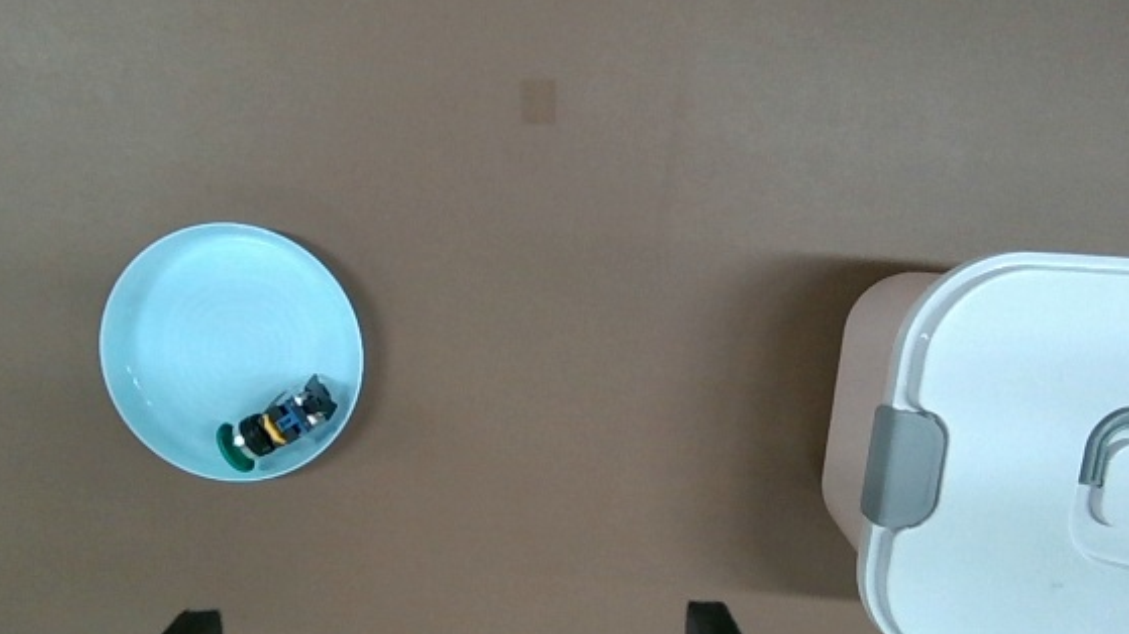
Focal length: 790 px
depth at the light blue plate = 55.4 cm
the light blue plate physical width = 18.3 cm
